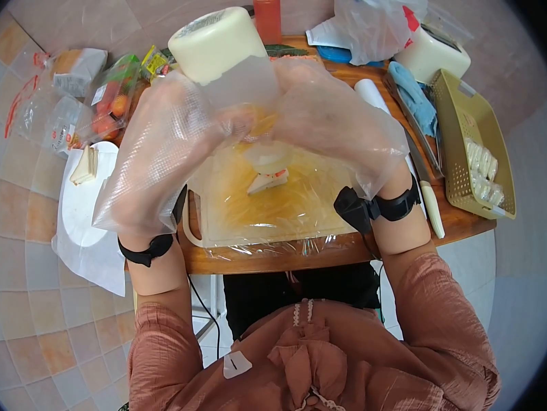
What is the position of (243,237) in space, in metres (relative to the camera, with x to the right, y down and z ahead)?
(-0.048, 0.052, 0.337)

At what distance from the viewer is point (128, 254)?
174 mm

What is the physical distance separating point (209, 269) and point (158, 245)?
0.517 ft

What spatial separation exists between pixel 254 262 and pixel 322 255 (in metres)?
0.114

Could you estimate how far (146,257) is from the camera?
178mm

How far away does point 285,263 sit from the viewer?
0.339m

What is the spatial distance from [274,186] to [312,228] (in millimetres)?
94

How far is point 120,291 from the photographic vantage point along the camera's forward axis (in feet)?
1.077

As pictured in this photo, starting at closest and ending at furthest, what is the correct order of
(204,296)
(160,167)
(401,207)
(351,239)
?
1. (160,167)
2. (401,207)
3. (351,239)
4. (204,296)

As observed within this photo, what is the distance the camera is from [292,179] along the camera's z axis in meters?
0.356

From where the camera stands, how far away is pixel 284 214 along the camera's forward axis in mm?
347

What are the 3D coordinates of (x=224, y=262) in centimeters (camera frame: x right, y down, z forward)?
(-8.1, 9.5, 33.6)

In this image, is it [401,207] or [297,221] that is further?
[297,221]

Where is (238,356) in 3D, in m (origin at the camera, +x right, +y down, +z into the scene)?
(-0.037, 0.177, 0.198)

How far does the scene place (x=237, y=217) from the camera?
0.346m

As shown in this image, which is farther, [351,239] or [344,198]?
[351,239]

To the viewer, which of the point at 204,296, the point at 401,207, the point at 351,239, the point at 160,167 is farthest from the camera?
the point at 204,296

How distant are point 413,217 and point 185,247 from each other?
353 mm

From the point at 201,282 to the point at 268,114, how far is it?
1.059 metres

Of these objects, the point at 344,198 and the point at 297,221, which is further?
the point at 297,221

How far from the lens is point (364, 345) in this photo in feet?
0.593

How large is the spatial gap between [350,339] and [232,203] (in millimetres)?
274

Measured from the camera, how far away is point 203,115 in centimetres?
13.0
